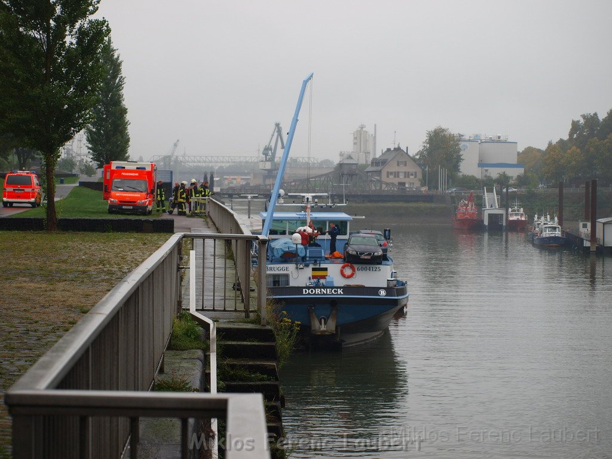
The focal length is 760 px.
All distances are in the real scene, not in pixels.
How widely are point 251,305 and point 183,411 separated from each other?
8646mm

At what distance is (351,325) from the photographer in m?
28.1

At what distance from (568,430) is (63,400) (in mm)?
20748

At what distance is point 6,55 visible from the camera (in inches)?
939

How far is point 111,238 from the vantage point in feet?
75.7

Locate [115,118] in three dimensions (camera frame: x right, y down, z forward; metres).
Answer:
(-17.51, -10.22, 69.25)

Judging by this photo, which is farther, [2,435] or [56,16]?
[56,16]

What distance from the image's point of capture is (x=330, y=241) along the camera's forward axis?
109 feet

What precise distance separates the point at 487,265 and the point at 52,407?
64139 mm

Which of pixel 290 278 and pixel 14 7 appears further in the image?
pixel 290 278

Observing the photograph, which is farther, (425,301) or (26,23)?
(425,301)

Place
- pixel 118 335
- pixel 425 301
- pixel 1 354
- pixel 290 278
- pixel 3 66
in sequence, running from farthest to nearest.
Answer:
pixel 425 301
pixel 290 278
pixel 3 66
pixel 1 354
pixel 118 335

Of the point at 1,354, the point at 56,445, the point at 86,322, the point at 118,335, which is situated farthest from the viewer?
the point at 1,354

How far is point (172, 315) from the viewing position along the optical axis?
29.4 feet

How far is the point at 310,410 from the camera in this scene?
21.6m

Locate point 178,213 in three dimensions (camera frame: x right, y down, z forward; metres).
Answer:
(-6.60, -0.82, 39.22)

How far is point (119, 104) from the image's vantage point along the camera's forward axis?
70188 millimetres

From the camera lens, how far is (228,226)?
2150 centimetres

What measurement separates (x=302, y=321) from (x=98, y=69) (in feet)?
36.5

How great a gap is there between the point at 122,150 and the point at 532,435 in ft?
185

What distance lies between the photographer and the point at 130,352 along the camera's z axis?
5.23m

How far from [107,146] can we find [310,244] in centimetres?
4237

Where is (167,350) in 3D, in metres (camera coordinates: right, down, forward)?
(-1.56, 1.36, 8.50)
